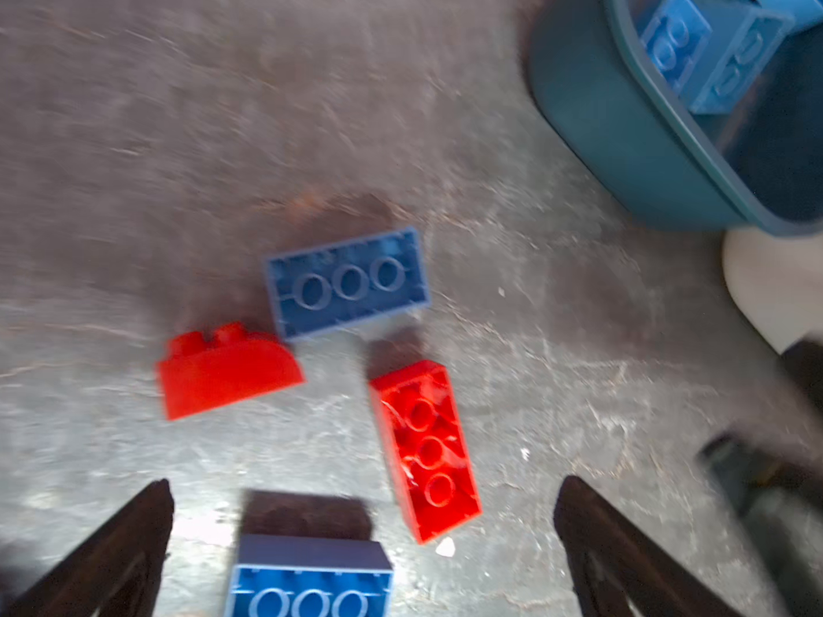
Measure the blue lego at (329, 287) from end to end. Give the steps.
True span ≈ 6.4 cm
Edge pixels: (270, 300), (422, 268)
Apparent span = sqrt((422 - 270)^2 + (300 - 268)^2) = 155 px
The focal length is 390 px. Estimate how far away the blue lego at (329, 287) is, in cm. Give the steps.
Distance = focal length * true span / apparent span = 390 * 6.4 / 155 = 16.1 cm
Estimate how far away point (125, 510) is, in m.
0.08
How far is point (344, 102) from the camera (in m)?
0.18
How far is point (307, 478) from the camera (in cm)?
17.5
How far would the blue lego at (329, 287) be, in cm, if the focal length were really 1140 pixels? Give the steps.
Distance = focal length * true span / apparent span = 1140 * 6.4 / 155 = 47.1 cm
